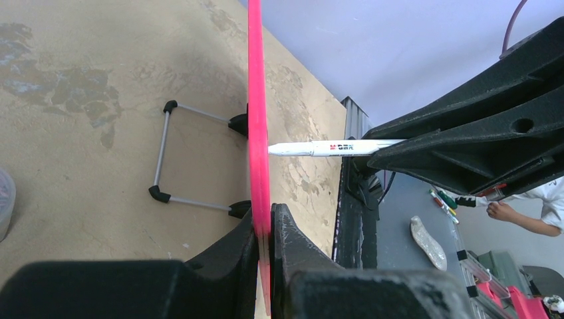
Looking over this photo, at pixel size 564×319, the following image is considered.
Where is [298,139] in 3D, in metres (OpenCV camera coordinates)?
(0.026, -0.048, 0.597)

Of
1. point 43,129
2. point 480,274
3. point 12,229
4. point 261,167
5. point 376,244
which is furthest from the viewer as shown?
point 480,274

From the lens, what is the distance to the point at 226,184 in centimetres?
40.8

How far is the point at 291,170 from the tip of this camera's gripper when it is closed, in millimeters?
379

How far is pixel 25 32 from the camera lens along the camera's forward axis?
0.317 meters

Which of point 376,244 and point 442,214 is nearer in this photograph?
point 376,244

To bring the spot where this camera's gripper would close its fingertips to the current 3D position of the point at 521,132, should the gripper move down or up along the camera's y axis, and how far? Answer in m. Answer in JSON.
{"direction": "up", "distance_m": 0.041}

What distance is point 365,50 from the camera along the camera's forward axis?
79.4 centimetres

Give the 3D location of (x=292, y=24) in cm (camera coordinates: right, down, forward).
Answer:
(1.7, -38.1, 78.3)

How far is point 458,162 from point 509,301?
111.1 cm

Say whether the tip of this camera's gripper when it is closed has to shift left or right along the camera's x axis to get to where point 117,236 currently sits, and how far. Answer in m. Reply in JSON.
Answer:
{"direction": "left", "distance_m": 0.160}

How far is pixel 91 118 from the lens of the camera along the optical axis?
0.320 meters

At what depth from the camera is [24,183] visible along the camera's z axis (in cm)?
25.1

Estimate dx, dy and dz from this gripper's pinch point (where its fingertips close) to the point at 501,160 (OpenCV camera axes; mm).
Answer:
(142, -26, 28)

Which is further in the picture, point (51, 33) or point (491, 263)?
point (491, 263)

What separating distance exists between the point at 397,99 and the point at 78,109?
0.808 meters

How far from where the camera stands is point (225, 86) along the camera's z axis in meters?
0.516

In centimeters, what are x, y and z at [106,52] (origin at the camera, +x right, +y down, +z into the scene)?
(-24.0, -14.6, 37.6)

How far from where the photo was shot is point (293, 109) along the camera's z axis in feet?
2.106

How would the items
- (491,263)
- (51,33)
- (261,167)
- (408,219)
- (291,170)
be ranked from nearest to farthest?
(261,167) < (51,33) < (291,170) < (408,219) < (491,263)

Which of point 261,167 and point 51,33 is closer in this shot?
point 261,167

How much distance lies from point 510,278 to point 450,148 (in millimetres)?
1535

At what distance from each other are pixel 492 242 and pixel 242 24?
66.30 inches

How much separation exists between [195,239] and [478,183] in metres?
0.287

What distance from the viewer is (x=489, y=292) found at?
0.891 m

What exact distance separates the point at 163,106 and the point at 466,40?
75.6 centimetres

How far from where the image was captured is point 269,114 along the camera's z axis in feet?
1.861
